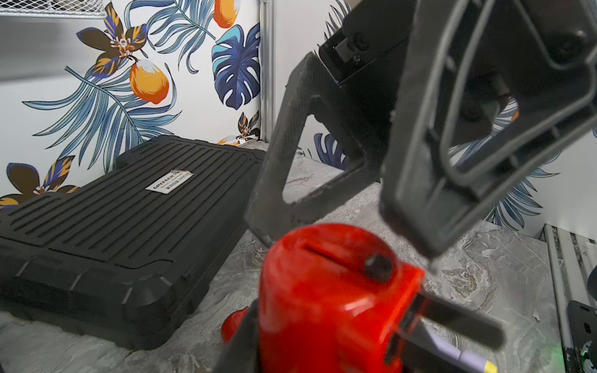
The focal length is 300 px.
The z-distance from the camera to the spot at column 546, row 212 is 563 mm.
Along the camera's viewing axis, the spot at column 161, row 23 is 580 mm out.
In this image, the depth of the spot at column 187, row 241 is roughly 389 mm.
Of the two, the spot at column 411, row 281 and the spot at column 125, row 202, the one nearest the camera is the spot at column 411, row 281.
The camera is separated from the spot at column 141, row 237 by 393 mm.
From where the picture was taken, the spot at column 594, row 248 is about 512 mm away.
